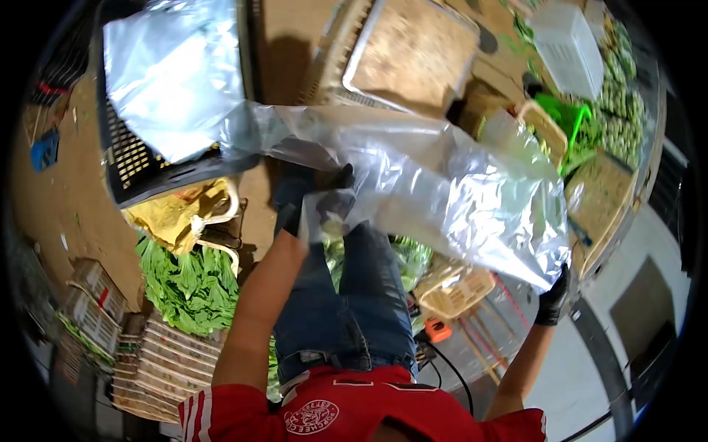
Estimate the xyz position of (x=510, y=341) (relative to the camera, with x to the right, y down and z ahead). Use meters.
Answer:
(1.606, 1.221, 1.635)

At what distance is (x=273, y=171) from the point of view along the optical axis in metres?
1.072

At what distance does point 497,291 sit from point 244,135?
241.1cm

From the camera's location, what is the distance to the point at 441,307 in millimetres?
1604

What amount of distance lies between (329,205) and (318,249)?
311mm

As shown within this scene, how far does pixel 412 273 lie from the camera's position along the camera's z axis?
47.63 inches

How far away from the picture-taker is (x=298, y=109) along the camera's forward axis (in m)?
0.347

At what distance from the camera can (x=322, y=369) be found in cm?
33.5

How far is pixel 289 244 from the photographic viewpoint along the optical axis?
0.347 meters

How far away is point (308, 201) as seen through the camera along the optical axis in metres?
0.341

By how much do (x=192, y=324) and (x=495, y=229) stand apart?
3.944 feet

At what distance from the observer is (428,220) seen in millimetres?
369

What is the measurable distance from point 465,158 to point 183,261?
36.17 inches

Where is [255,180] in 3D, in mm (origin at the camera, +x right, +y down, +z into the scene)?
(-467, -199, 1027)

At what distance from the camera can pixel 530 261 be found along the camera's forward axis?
0.323 metres

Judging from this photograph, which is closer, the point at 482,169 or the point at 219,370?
the point at 219,370

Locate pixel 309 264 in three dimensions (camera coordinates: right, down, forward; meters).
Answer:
(-0.108, 0.111, 0.568)

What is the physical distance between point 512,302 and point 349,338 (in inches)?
84.78

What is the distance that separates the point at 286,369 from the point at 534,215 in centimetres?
54.0
